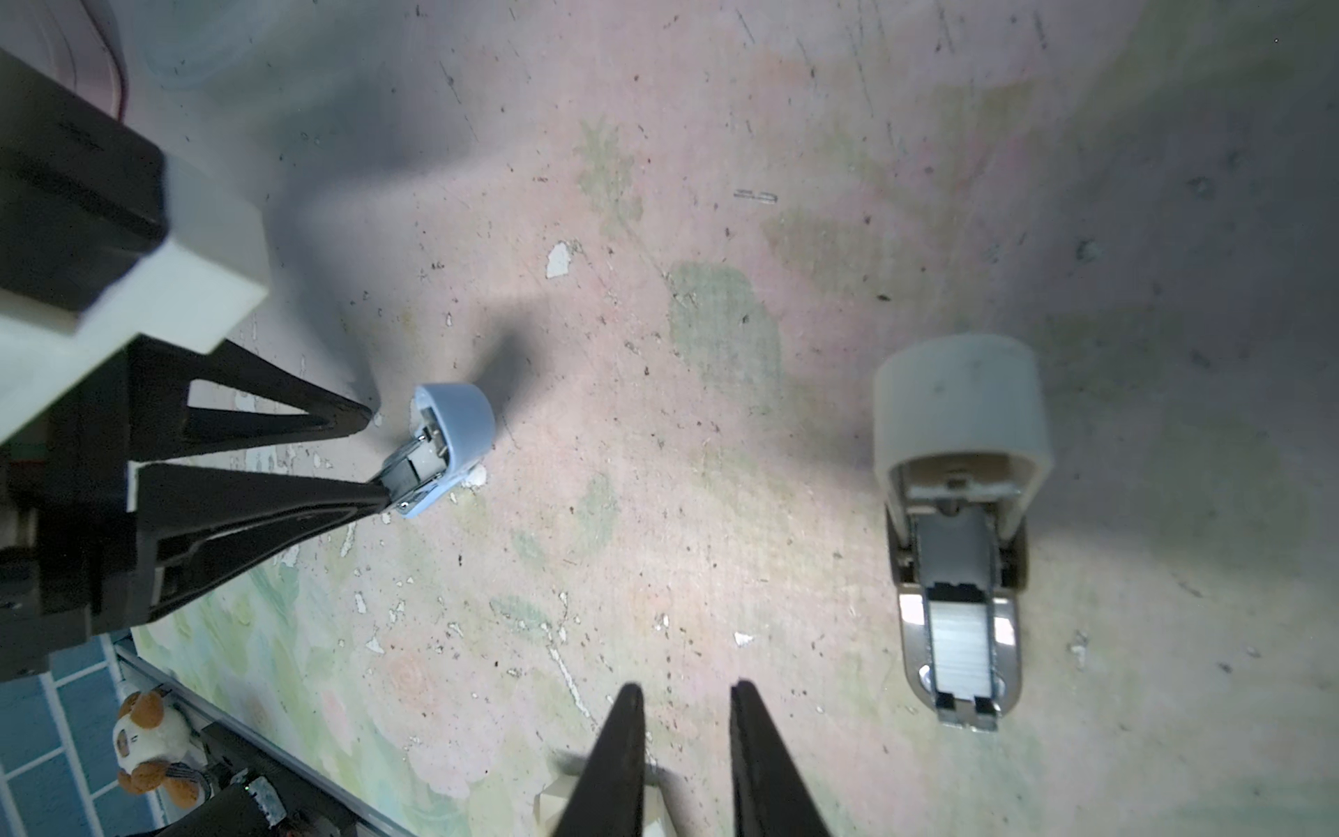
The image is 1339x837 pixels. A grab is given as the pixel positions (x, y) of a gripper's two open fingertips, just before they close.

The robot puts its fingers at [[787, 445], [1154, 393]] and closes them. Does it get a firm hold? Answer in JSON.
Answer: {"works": true}

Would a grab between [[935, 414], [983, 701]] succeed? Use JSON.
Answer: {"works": false, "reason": "too_narrow"}

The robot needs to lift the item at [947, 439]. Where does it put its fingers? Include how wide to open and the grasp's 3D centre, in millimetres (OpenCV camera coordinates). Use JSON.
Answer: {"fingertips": [[769, 472], [1201, 432]], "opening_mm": 69, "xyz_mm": [50, 3, 89]}

